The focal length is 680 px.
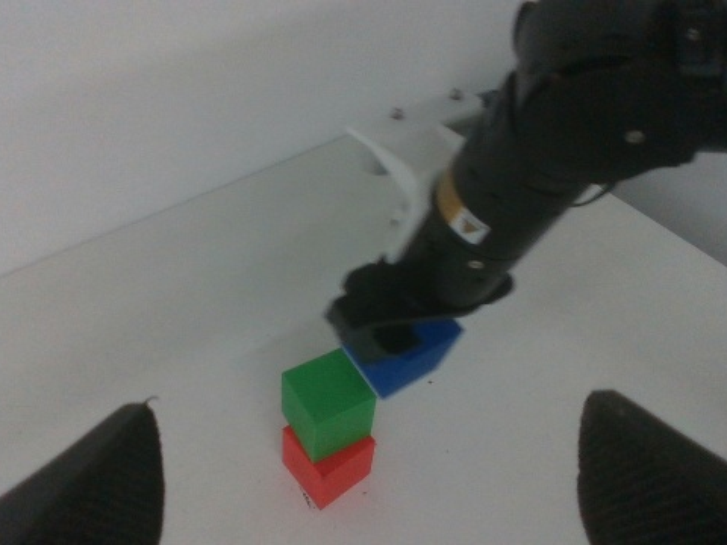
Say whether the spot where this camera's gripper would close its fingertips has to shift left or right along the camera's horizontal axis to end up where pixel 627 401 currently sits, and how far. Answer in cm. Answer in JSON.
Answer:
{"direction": "right", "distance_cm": 4.1}

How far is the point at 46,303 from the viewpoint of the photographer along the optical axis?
0.654m

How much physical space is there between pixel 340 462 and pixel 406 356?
0.149m

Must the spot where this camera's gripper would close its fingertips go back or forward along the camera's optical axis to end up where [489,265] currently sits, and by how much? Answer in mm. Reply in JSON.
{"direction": "forward", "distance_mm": 198}

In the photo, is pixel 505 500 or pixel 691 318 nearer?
pixel 505 500

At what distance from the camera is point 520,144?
0.836 feet

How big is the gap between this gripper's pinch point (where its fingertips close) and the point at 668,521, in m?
0.047

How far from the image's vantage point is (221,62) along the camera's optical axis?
0.692 m

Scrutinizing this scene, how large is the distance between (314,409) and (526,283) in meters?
0.318

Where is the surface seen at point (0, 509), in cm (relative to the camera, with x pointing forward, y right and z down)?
(8.1, -4.3, 2.8)

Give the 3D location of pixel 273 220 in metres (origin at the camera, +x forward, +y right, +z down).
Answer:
(0.748, -0.099, -0.057)

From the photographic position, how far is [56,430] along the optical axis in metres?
0.561

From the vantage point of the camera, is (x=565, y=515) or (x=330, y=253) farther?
(x=330, y=253)

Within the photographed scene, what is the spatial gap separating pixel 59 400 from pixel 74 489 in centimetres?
54.9

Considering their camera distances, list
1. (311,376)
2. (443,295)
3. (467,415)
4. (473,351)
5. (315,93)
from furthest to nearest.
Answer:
(315,93), (473,351), (467,415), (311,376), (443,295)

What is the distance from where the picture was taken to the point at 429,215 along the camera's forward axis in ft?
1.057

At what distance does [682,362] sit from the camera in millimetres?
639

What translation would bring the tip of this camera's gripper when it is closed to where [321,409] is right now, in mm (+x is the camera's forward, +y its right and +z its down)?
(345, -30, 64)

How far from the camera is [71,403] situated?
579mm

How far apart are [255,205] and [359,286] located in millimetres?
418

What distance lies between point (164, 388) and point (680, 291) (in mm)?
513

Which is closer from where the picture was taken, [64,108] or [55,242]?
[64,108]

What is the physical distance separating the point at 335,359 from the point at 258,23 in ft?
1.253

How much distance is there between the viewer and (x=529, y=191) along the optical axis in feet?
0.885

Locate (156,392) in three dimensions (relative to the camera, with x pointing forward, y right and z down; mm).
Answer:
(590, -178, 104)

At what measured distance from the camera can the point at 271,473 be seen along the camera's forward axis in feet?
1.777

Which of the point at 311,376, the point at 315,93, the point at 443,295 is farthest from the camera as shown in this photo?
the point at 315,93
